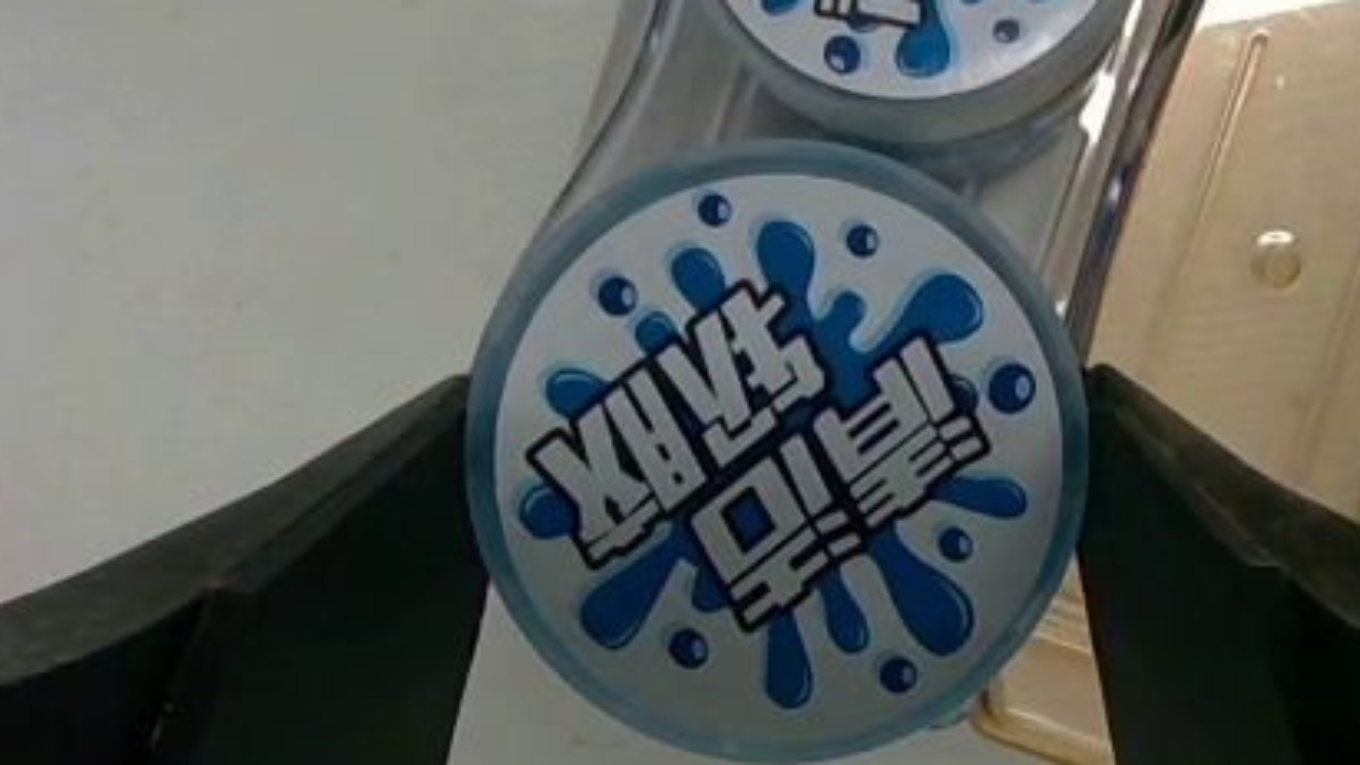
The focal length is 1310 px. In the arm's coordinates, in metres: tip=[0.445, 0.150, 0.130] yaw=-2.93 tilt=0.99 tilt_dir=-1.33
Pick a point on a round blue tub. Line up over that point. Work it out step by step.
Round blue tub: at (779, 488)
Spot straight below the gripper: (784, 400)
Gap right in the picture ≈ 0.001 m
Gap up in the picture ≈ -0.007 m
Picture right, in the arm's axes = (cos(yaw), sin(yaw)) = (cos(-2.93), sin(-2.93)) = (-0.978, -0.210)
Picture up, in the arm's axes = (-sin(yaw), cos(yaw)) = (0.210, -0.978)
Move = gap right · picture right + gap up · picture up = 0.001 · (-0.978, -0.210) + (-0.007) · (0.210, -0.978) = (-0.002, 0.007) m
Goal = tip + move = (0.445, 0.150) + (-0.002, 0.007) = (0.443, 0.157) m
Distance to move = √((-0.002)² + 0.007²) = 0.007 m
Lined up to begin with (within 0.02 m)? 0.007 < 0.02, so yes
